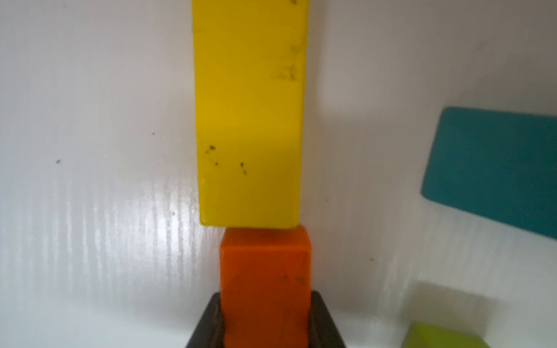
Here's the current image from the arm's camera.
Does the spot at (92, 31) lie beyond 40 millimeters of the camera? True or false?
true
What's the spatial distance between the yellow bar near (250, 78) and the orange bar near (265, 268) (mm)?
About 52 millimeters, straight-line.
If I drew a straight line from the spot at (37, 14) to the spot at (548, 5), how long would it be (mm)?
Best guess: 161 millimeters.
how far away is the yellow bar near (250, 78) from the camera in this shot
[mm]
It's about 69 millimeters away.
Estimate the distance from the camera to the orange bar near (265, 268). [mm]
Maybe 79 millimeters.
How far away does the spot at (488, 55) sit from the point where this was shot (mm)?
87 millimeters.
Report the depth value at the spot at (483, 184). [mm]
Approximately 83 millimeters.
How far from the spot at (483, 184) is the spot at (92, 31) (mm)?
Somewhere around 130 millimeters.
